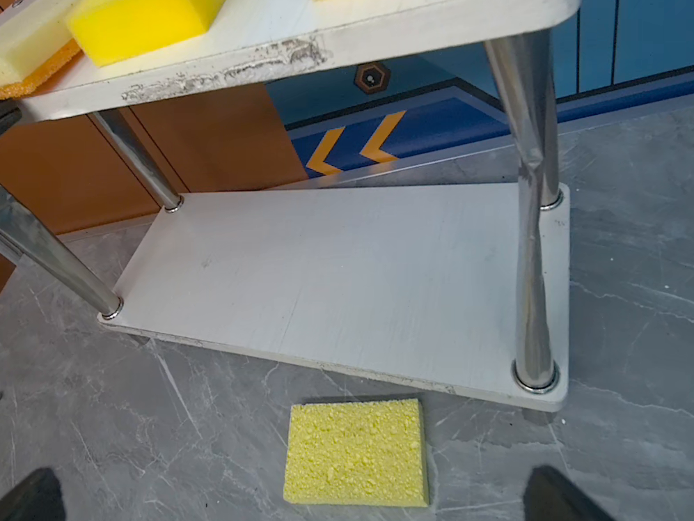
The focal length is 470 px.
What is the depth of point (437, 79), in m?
0.581
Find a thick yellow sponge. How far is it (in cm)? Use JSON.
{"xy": [356, 443], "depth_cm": 41.5}
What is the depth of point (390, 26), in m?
0.162
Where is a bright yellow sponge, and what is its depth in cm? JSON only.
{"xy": [156, 2], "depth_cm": 21.3}
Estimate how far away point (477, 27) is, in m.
0.152
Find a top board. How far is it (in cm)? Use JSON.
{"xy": [277, 34], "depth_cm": 18.5}
